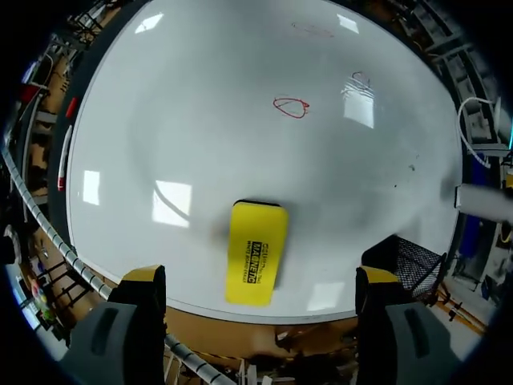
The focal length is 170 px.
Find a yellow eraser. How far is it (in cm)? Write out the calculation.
Pixel: (257, 224)
Endpoints: (227, 250), (280, 257)
Apparent span = √((280 − 227)² + (257 − 250)²) = 53 px
Physical span ≈ 4.9 cm
Depth = focal length × physical span ÷ apparent span = 170 × 4.9 ÷ 53 = 15.7 cm
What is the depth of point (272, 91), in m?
0.157
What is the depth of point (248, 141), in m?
0.161
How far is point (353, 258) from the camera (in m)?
0.184
